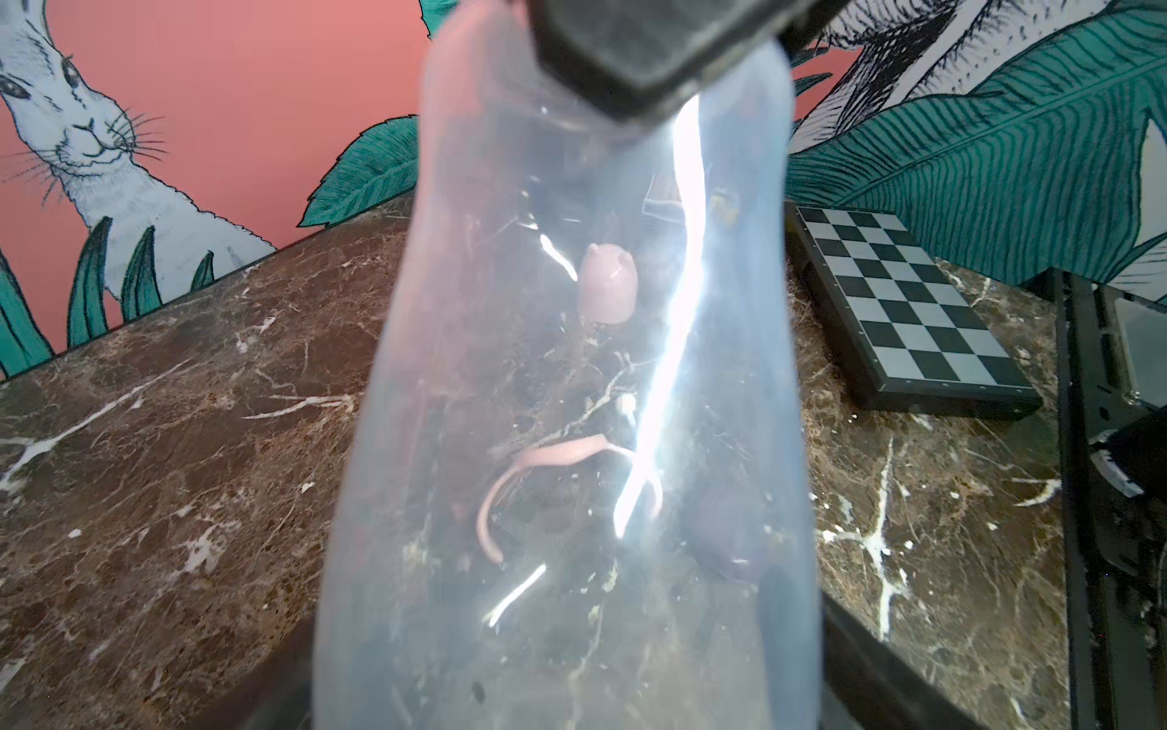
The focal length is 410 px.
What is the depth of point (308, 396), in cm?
33.8
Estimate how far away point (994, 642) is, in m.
0.259
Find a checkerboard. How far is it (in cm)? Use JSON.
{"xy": [921, 358], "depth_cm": 36.9}
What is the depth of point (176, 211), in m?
0.395
